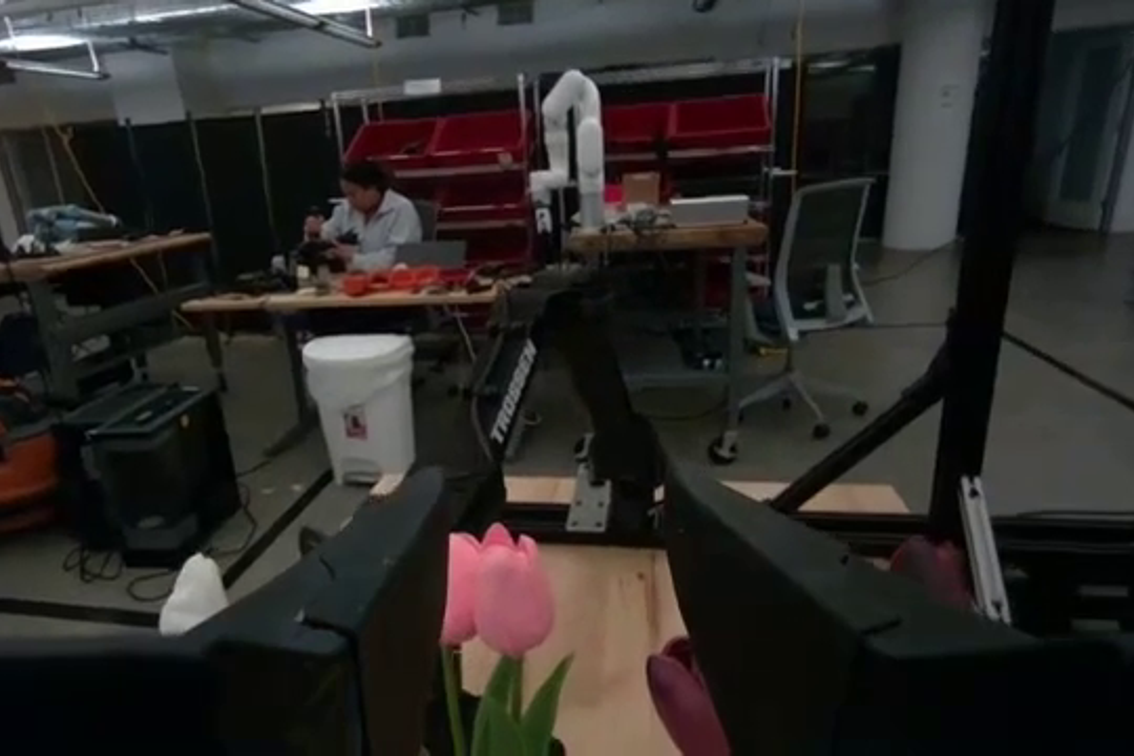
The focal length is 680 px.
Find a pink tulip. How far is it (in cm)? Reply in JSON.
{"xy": [515, 605], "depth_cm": 25.8}
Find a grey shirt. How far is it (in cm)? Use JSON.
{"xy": [389, 229], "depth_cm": 343.8}
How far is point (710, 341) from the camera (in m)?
3.52
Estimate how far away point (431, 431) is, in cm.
338.9
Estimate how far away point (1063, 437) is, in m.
2.91
